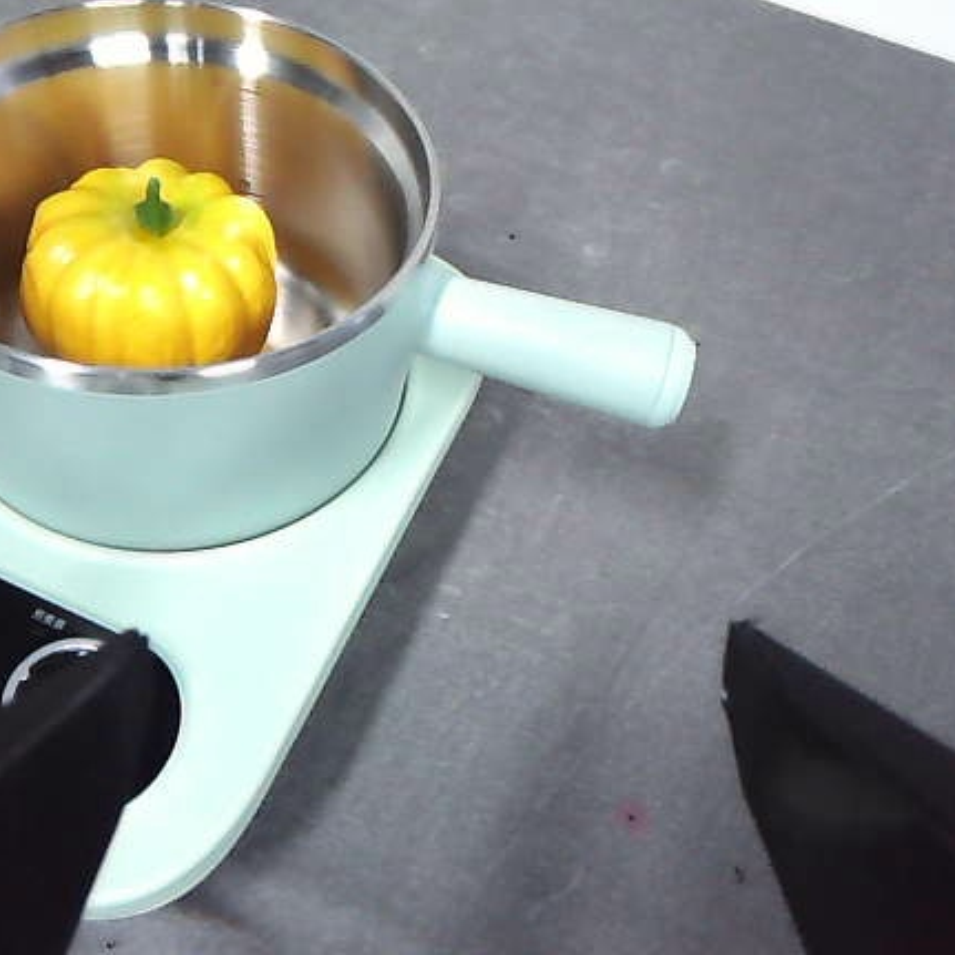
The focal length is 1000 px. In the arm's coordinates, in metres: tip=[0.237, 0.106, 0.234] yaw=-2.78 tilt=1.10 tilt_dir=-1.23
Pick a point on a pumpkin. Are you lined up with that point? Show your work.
Pumpkin: pixel (149, 262)
Going straight down, the gripper lands: below the picture
Error right in the picture ≈ -0.082 m
Error up in the picture ≈ 0.175 m
Picture right, in the arm's axes = (cos(yaw), sin(yaw)) = (cos(-2.78), sin(-2.78)) = (-0.935, -0.354)
Picture up, in the arm's axes = (-sin(yaw), cos(yaw)) = (0.354, -0.935)
Move = error right · picture right + error up · picture up = -0.082 · (-0.935, -0.354) + 0.175 · (0.354, -0.935) = (0.139, -0.135) m
Goal = tip + move = (0.237, 0.106) + (0.139, -0.135) = (0.376, -0.029) m
Length of the move = √(0.139² + (-0.135)²) = 0.194 m
Lined up (within 0.02 m)? 0.194 ≥ 0.02, so no
